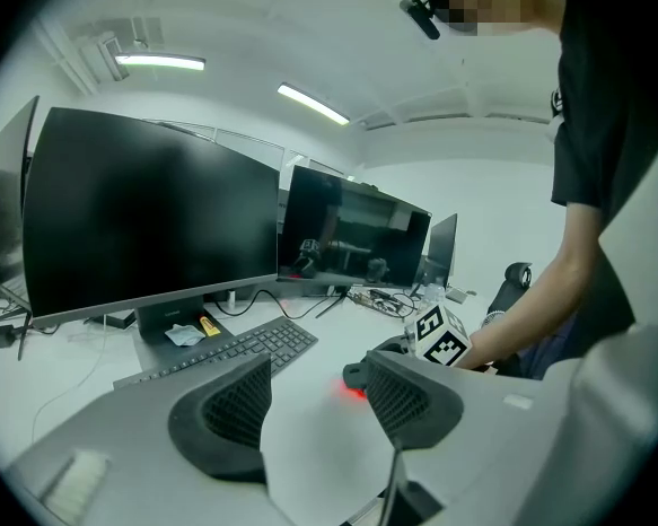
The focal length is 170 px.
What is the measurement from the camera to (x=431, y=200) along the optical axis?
2.517 meters

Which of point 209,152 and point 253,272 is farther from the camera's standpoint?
point 253,272

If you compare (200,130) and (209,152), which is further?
(200,130)

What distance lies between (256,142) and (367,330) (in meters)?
3.181

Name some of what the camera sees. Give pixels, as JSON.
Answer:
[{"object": "wide black monitor", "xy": [147, 208]}]

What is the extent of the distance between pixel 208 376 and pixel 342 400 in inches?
11.46

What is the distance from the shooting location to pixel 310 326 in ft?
1.622

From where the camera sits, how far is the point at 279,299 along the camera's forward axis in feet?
2.010

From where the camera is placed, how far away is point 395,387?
78 millimetres

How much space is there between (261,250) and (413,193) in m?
3.098

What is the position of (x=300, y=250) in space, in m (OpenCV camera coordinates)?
(-0.090, -0.042, 0.535)

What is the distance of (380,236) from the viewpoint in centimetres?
63.3

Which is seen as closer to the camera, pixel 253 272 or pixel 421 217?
pixel 253 272

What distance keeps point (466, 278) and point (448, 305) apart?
5.515ft

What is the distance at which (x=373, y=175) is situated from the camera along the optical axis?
132.85 inches

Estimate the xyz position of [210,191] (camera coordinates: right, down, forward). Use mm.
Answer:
(-242, -151, 293)

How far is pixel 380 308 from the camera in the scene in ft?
2.337

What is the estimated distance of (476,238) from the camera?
2014mm
